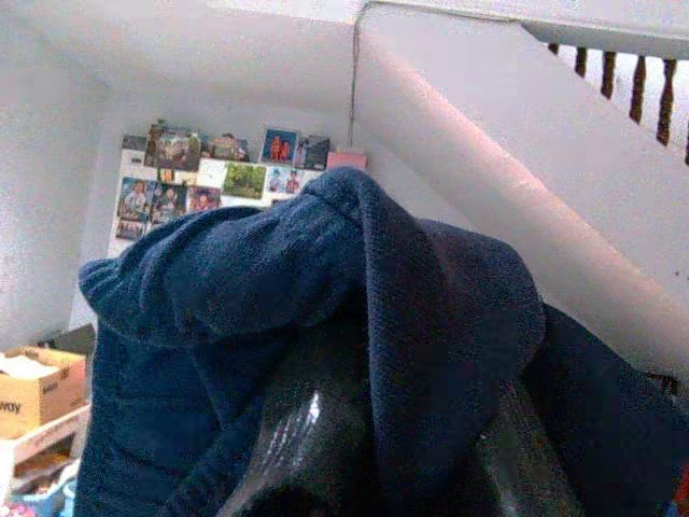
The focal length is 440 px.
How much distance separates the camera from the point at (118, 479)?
10.8 centimetres
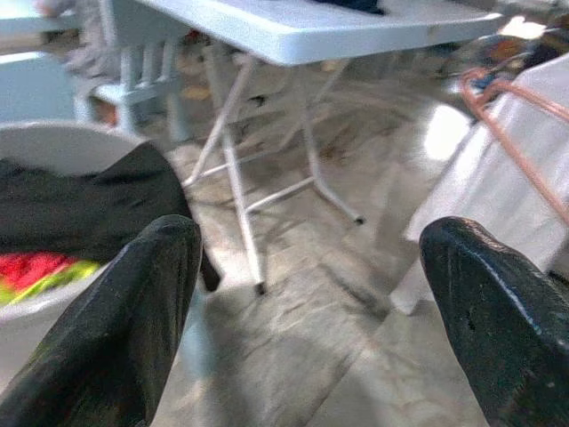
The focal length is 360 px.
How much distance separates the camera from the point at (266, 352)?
90.5 centimetres
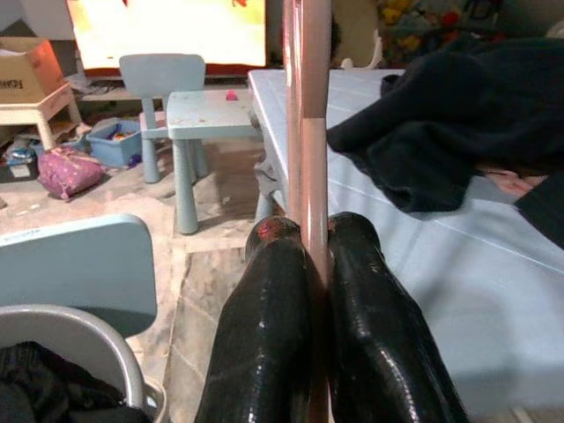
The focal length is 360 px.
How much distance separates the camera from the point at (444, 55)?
30.0 centimetres
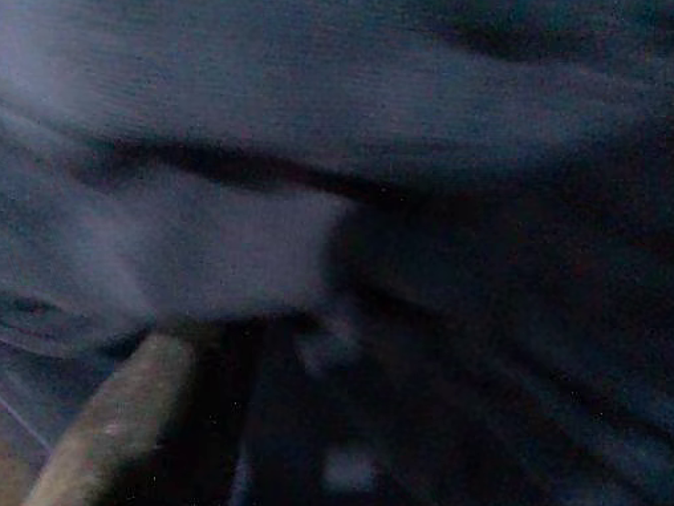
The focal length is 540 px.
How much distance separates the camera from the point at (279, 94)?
5.3 centimetres
